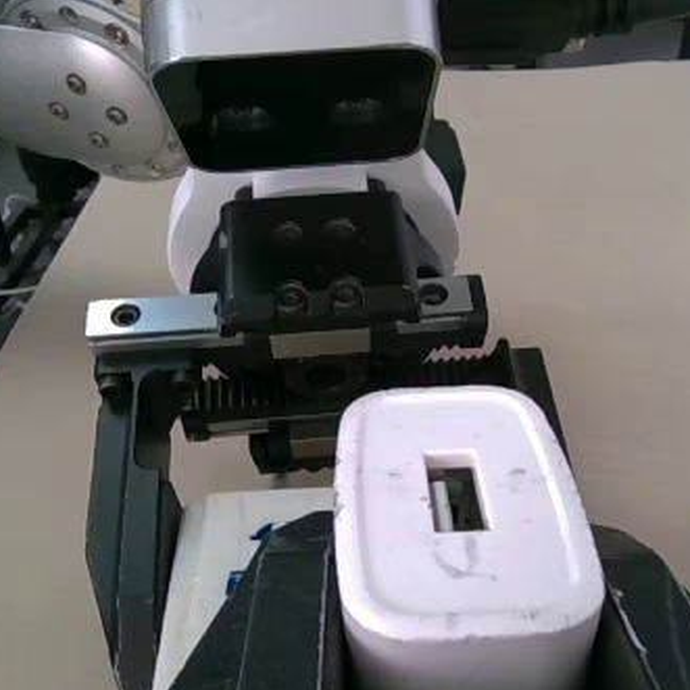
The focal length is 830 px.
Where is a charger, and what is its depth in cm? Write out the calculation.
Position in the image: (463, 593)
Endpoints: (354, 661), (591, 652)
Size in pixels = sqrt((591 - 354)**2 + (661 - 652)**2) = 237 px
Real size ~ 2.0 cm
Depth = focal length * real size / size in pixels = 830 * 2.0 / 237 = 7.0 cm
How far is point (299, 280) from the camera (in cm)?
14.8
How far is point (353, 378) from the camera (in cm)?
16.1
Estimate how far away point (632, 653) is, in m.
0.066
